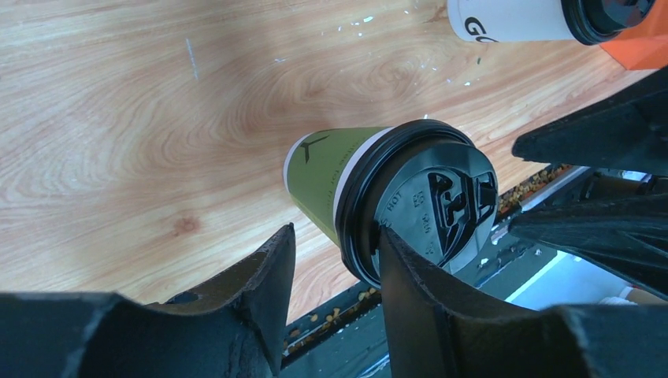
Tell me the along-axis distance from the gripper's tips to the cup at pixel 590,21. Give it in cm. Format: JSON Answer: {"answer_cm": 14}
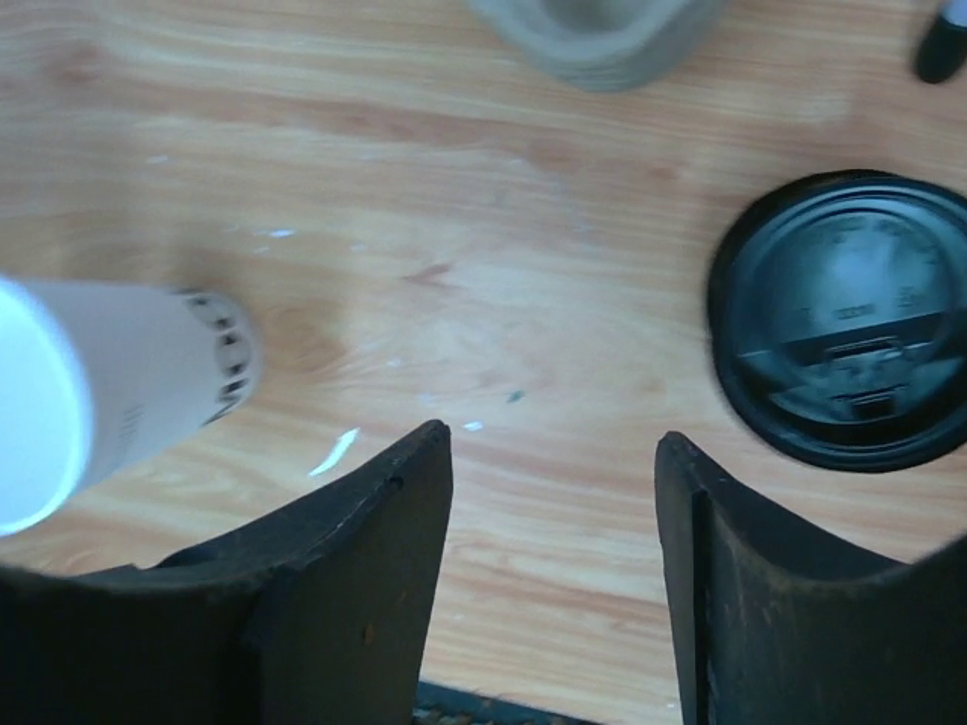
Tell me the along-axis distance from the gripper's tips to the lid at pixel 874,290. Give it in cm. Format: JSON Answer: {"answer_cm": 6}
